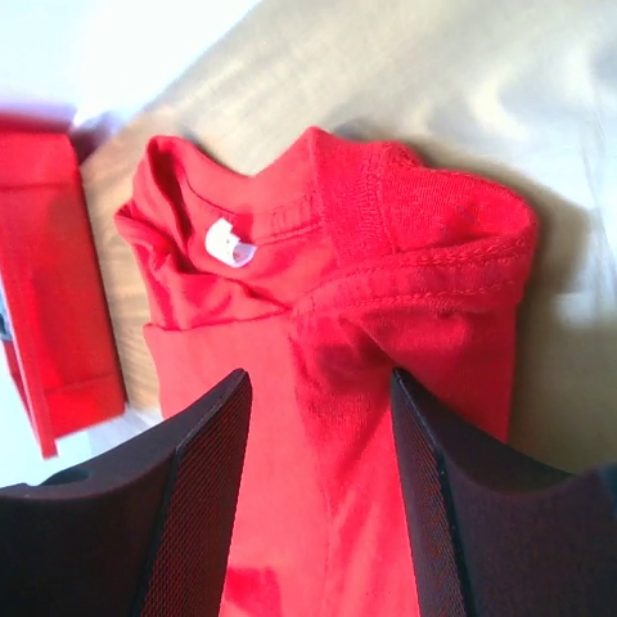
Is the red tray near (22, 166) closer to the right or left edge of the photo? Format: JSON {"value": "left"}
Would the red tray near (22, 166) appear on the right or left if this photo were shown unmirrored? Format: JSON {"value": "left"}
